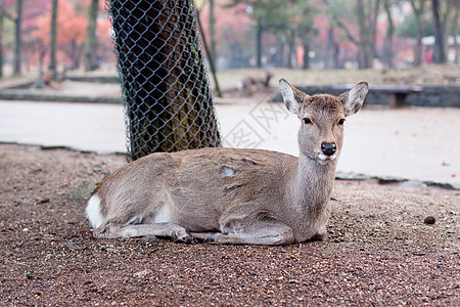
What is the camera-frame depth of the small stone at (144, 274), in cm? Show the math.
Edges: (134, 276), (151, 270)
Real size across the line of sight: about 11.1 cm
Size in pixels = sqrt((151 - 134)^2 + (276 - 270)^2) = 18 px
Focal length: about 520 px
Depth = focal length * real size / size in pixels = 520 * 11.1 / 18 = 320.7 cm
